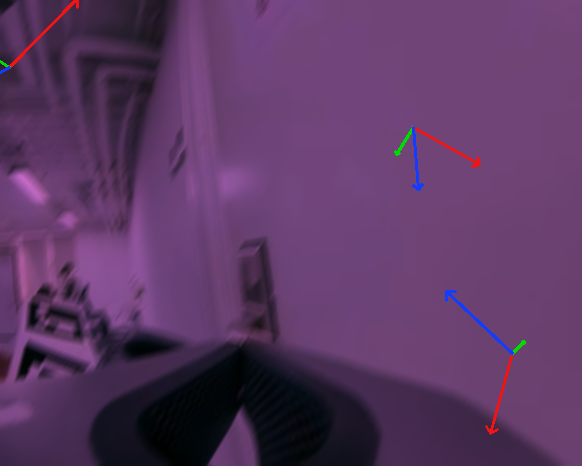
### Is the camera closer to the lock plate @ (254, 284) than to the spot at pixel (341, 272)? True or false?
false

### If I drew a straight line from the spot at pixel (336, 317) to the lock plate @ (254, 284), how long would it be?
0.153 m

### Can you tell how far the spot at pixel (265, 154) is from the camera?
0.321 m

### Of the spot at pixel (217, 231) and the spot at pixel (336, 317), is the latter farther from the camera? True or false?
false

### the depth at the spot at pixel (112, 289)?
3.104 m

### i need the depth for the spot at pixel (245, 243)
0.383 m

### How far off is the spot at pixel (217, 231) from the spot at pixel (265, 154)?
0.207 m

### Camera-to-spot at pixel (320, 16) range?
0.209 m

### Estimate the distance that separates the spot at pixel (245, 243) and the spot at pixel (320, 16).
0.331 m

